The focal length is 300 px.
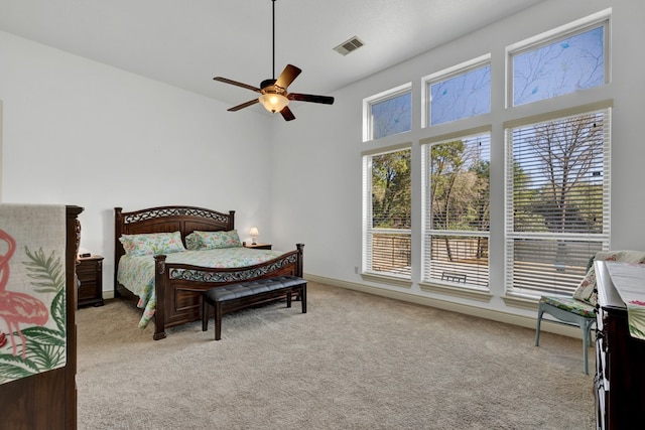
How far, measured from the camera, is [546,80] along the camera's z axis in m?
3.16

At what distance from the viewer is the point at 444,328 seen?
313cm

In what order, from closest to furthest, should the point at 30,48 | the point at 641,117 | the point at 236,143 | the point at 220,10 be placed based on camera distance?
the point at 641,117, the point at 220,10, the point at 30,48, the point at 236,143

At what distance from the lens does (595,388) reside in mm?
1429

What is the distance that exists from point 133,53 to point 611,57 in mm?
5346

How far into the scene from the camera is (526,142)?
324 cm

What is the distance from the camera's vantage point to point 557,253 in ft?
10.0

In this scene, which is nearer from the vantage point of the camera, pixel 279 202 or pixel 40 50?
pixel 40 50

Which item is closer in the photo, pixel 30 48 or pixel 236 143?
pixel 30 48

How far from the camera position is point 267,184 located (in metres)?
6.33

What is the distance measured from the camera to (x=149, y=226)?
4.61 m

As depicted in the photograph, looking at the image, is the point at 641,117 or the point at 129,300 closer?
the point at 641,117

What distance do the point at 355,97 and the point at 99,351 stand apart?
4.53 m

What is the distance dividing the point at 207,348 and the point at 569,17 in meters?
4.67

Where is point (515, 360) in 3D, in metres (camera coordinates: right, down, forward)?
(1.58, 1.19, 2.44)

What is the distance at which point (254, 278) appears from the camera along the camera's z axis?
3564 mm

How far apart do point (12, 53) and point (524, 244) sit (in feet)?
21.0

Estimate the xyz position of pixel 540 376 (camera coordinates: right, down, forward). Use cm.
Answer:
(161, 119, 219)

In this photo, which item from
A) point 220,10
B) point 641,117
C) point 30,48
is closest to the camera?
point 641,117

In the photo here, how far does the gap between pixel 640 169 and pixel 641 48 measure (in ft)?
3.42

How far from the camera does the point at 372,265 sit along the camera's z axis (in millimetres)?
4691

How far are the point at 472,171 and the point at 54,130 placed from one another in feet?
17.6

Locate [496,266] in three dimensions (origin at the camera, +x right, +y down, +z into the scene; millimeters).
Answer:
(1985, 587, 3400)
